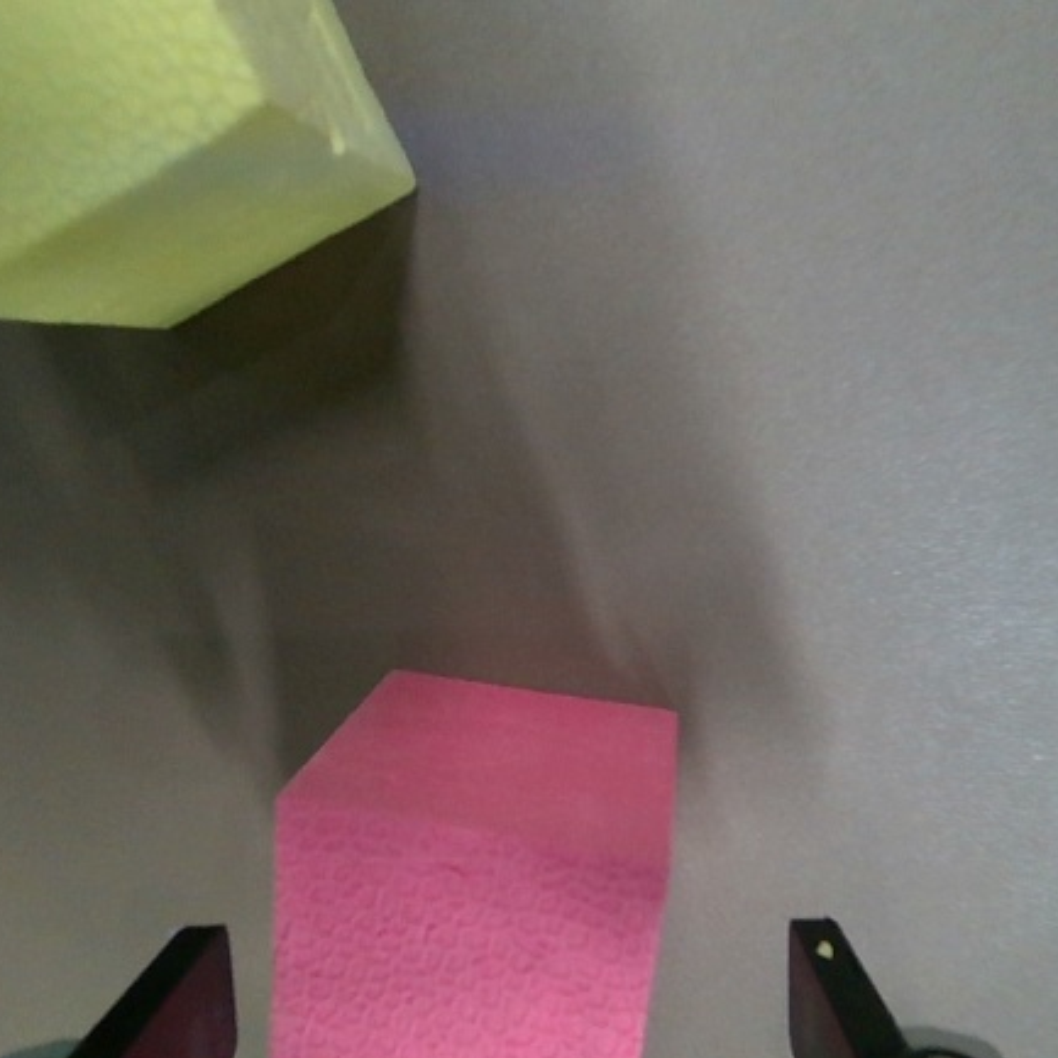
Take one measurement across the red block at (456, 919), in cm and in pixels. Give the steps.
True size ≈ 5.8 cm
Endpoints: (273, 893), (658, 948)
Apparent size = √((658 - 273)² + (948 - 893)²) = 389 px
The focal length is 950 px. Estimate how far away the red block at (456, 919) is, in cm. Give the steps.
Distance = focal length × true size / apparent size = 950 × 5.8 / 389 = 14.2 cm
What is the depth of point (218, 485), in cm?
19.0
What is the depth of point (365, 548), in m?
0.189
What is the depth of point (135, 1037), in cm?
11.6
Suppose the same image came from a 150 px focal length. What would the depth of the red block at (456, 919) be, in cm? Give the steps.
Distance = focal length × true size / apparent size = 150 × 5.8 / 389 = 2.2 cm
